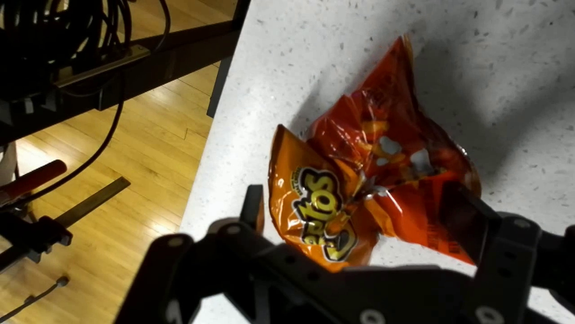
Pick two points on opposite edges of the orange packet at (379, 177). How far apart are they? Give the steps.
Physical size ≈ 9.5 cm
Opposite edges: (277, 232), (451, 140)
Size in pixels = √((451 - 277)² + (232 - 140)²) = 197 px
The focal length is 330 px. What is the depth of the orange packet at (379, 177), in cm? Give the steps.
Depth = focal length · physical size / size in pixels = 330 · 9.5 / 197 = 15.9 cm
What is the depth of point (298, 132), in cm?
20.0
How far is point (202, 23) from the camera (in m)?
1.05
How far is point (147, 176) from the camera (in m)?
1.50
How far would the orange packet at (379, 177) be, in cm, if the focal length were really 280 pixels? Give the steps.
Depth = focal length · physical size / size in pixels = 280 · 9.5 / 197 = 13.5 cm
